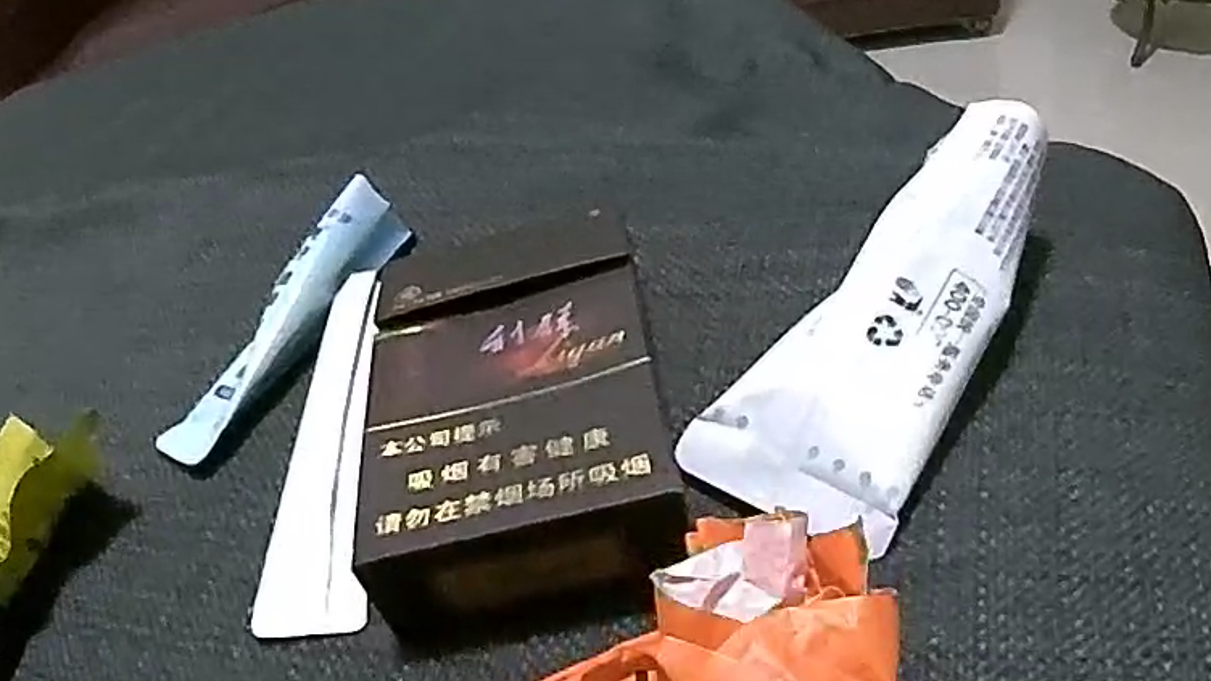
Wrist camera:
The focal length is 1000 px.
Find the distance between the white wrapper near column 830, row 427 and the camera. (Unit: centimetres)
16.4
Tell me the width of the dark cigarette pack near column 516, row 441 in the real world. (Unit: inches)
2.0
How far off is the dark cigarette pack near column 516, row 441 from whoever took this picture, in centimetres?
16.0
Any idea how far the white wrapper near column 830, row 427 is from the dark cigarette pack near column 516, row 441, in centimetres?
5.2
